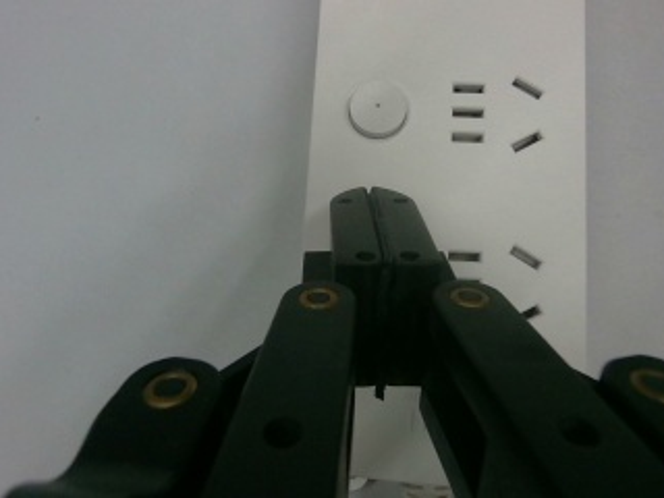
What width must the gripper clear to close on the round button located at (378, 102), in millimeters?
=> Around 15 mm, I'd say.
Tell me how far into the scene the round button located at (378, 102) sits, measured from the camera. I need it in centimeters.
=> About 11.3 cm from the camera.
